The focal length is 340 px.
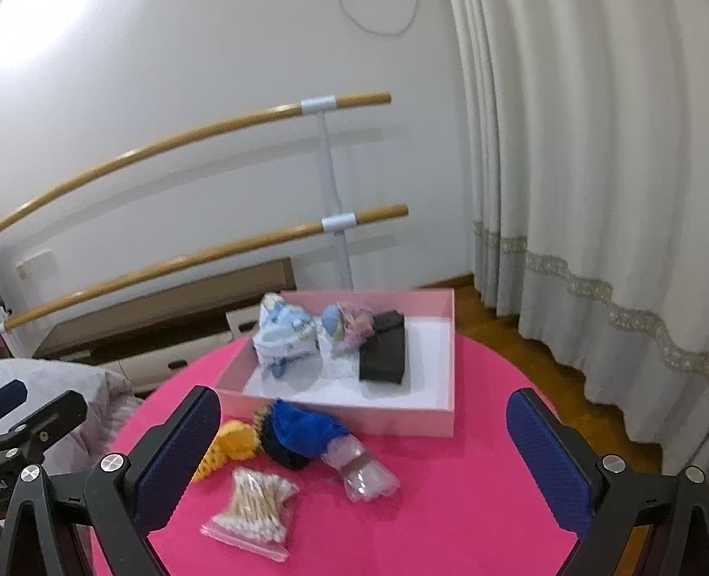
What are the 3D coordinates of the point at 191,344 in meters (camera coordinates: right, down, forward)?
(-0.738, 0.249, 1.416)

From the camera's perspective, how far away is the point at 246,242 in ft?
4.33

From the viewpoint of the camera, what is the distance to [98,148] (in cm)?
118.7

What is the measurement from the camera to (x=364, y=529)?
258 millimetres

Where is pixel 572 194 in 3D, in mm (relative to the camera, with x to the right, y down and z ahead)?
(773, -339, 1014)

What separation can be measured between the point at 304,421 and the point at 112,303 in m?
1.81

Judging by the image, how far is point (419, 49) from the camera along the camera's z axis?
1354 mm

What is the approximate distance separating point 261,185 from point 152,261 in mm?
680

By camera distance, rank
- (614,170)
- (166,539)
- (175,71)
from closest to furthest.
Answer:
(166,539) → (614,170) → (175,71)

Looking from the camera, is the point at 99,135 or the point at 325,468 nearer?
the point at 325,468

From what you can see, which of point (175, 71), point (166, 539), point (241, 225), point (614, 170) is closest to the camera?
point (166, 539)

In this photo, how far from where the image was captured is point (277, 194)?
1564 mm

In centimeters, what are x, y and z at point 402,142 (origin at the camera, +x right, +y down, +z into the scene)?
(23.4, -72.4, 158.4)

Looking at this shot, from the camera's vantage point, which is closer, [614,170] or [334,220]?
[614,170]

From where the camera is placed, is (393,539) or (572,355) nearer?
(393,539)

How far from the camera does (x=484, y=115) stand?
1.26 metres

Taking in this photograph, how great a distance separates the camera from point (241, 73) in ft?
4.07

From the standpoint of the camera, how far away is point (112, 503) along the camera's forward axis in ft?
0.16

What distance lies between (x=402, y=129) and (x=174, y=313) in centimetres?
137.8

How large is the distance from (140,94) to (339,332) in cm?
150.2

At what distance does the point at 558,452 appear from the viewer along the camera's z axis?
0.07 meters

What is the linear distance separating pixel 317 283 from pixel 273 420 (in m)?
1.52

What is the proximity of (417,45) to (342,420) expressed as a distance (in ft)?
5.51
